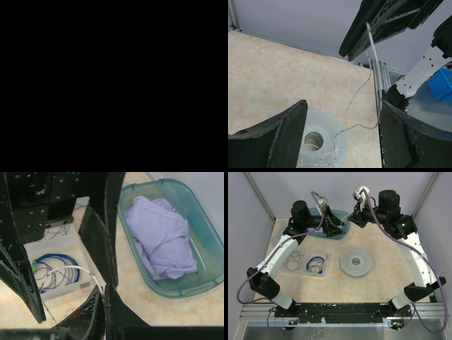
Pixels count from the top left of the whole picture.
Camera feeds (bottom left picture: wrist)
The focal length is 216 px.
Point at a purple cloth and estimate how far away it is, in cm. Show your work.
Position in the image: (164, 237)
Opposite edges: (148, 199), (178, 277)
Size in the image = sqrt((178 - 148)^2 + (277 - 199)^2) = 84 px
True size: about 24.3 cm
Depth = focal length * true size / size in the image = 216 * 24.3 / 84 = 62.5 cm
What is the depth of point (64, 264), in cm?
61.5
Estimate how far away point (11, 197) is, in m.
0.165
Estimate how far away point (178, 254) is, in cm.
57.7
